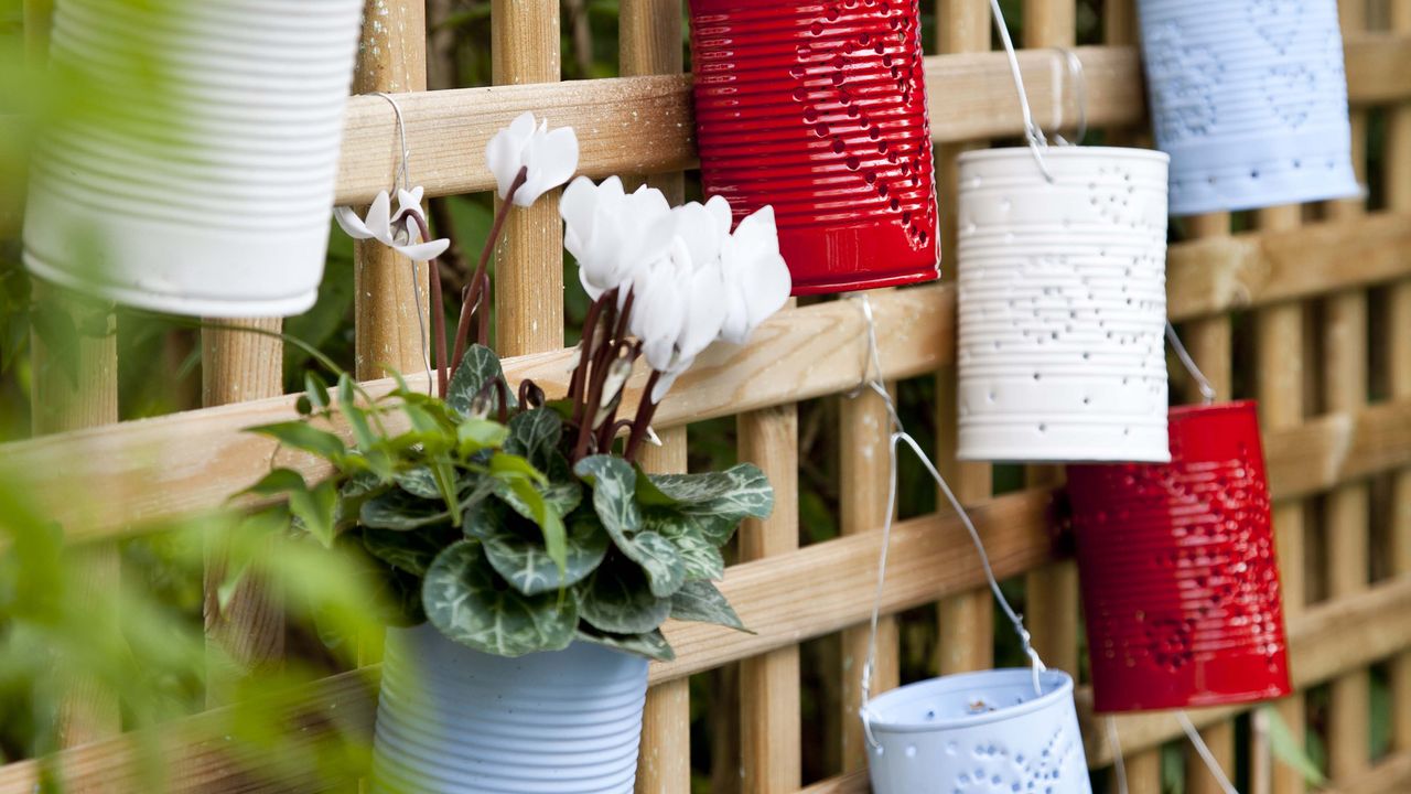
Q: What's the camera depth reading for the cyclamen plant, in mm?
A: 653 mm
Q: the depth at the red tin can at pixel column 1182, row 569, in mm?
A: 885 mm
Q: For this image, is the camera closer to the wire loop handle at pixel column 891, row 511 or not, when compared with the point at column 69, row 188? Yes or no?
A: no
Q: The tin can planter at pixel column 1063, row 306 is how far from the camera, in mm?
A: 824 mm
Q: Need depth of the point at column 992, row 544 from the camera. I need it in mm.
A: 921 mm
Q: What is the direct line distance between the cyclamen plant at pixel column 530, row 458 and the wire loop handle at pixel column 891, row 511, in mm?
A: 228 mm
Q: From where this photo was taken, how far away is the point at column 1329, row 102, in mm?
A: 891 mm
